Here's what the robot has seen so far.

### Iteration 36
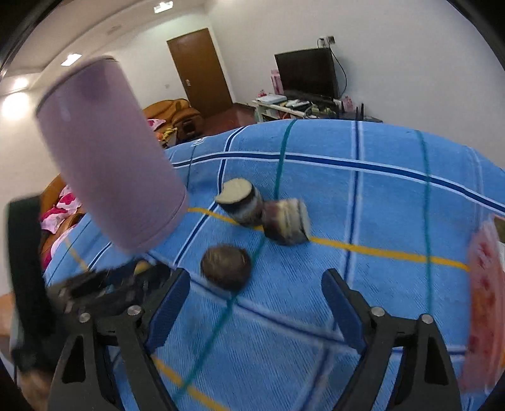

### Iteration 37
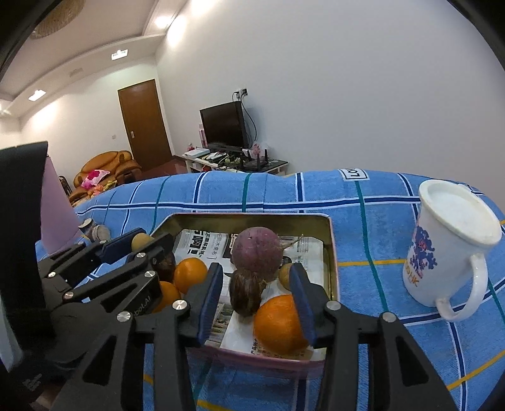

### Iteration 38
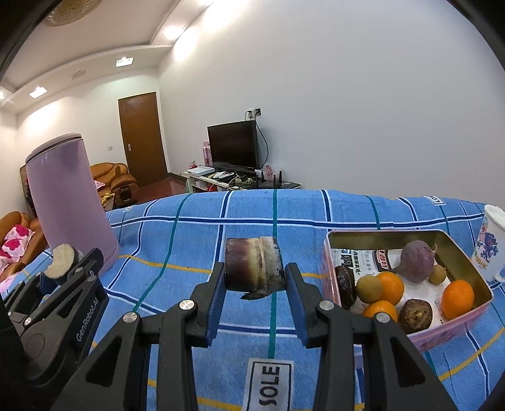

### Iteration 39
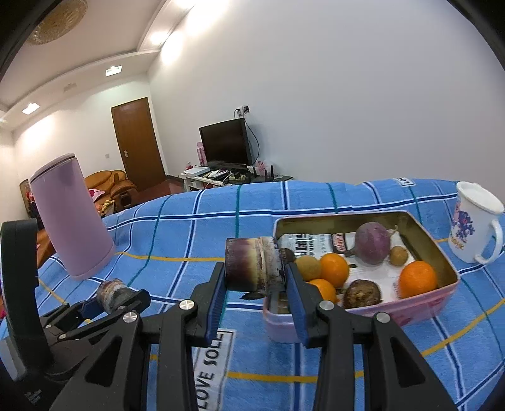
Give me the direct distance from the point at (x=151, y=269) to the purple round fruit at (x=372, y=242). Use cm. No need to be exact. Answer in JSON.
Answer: {"answer_cm": 32}
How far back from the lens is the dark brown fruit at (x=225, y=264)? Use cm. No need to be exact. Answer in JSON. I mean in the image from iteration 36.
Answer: {"answer_cm": 14}
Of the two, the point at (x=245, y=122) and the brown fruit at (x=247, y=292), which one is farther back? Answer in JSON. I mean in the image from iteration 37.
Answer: {"answer": "point at (x=245, y=122)"}
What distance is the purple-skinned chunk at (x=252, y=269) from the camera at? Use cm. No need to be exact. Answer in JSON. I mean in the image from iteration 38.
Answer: {"answer_cm": 11}
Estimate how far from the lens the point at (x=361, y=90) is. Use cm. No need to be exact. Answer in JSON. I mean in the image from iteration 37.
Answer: {"answer_cm": 78}
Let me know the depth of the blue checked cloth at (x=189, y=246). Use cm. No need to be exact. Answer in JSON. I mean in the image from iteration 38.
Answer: {"answer_cm": 28}
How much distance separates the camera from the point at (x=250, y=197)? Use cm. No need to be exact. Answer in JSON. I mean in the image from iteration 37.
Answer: {"answer_cm": 26}
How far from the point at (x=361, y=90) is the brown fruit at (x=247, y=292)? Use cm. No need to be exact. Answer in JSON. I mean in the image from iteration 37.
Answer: {"answer_cm": 116}
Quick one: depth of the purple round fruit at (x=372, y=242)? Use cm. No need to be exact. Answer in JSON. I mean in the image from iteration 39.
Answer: {"answer_cm": 19}
